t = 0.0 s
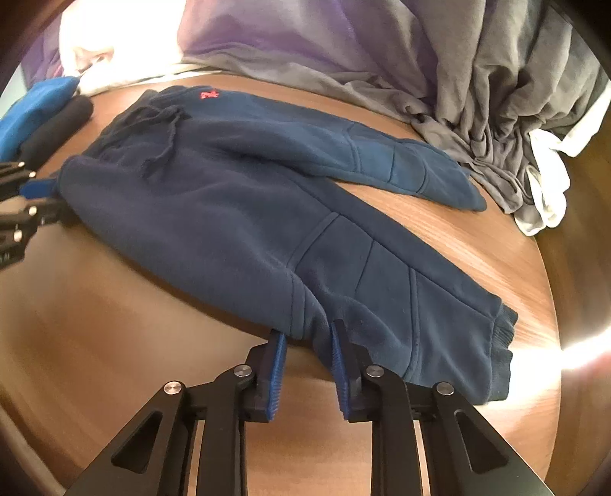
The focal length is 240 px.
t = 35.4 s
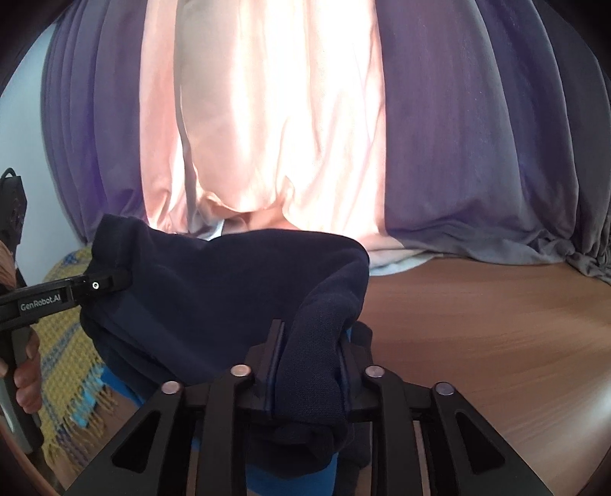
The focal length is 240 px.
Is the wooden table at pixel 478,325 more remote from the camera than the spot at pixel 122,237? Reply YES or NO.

YES

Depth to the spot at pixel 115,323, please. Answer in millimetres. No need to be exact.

124 mm

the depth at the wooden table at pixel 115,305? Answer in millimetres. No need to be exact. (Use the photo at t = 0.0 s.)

114 mm

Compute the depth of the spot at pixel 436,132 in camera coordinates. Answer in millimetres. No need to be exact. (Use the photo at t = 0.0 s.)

305 mm

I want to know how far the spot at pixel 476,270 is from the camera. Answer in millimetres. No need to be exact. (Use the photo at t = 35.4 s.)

367 mm

